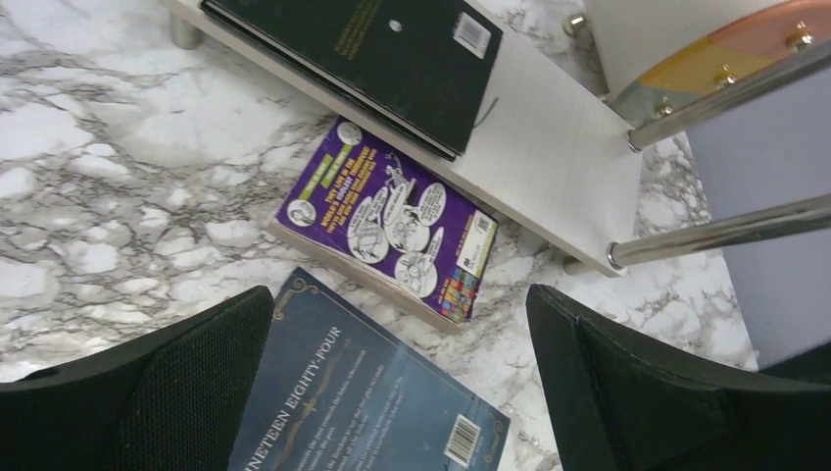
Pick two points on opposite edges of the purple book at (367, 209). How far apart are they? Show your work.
Real span ≈ 19.2 cm
Endpoints: (303, 172), (481, 276)
Span in the image = √((481 - 303)² + (276 - 172)²) = 206 px
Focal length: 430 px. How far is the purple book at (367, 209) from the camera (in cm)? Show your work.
Depth = focal length × real span / span in the image = 430 × 19.2 / 206 = 40.1 cm
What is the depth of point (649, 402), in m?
0.07
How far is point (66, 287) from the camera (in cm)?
28.6
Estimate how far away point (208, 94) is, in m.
0.36
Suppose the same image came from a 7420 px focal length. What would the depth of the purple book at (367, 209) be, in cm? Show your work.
Depth = focal length × real span / span in the image = 7420 × 19.2 / 206 = 691.6 cm
